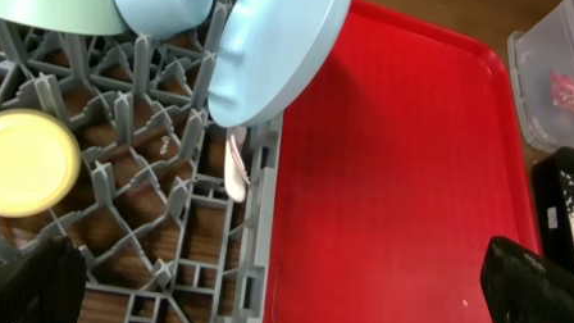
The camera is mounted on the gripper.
For the fingertips to be even with the light blue bowl near (287, 18), the arm must advance 29 centimetres.
